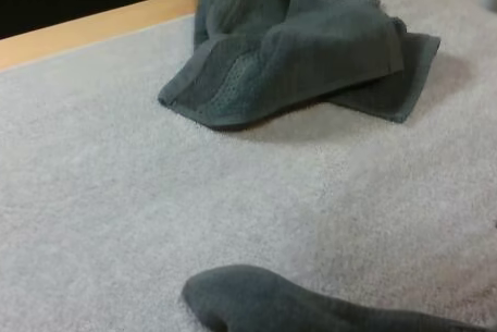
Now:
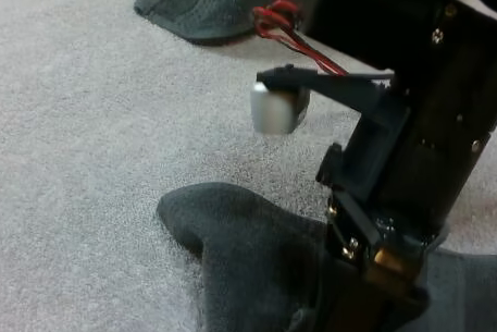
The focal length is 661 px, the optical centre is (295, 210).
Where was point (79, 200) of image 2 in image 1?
[108, 286]
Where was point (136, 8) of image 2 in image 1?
[160, 99]
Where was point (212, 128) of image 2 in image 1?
[234, 211]
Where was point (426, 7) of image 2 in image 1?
moved
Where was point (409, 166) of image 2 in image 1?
moved
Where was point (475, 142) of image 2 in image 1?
moved
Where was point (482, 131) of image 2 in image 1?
moved
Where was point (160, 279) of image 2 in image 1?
out of view
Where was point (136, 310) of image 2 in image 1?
out of view
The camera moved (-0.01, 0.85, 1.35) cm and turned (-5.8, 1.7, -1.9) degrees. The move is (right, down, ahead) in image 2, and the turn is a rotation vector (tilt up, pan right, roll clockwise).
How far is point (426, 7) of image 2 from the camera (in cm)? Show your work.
Same point in image 1: it moved, so can't triangulate
Estimated depth ≈ 26.4 cm
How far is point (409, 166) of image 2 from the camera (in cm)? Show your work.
Same point in image 1: it moved, so can't triangulate
Estimated depth ≈ 28.9 cm
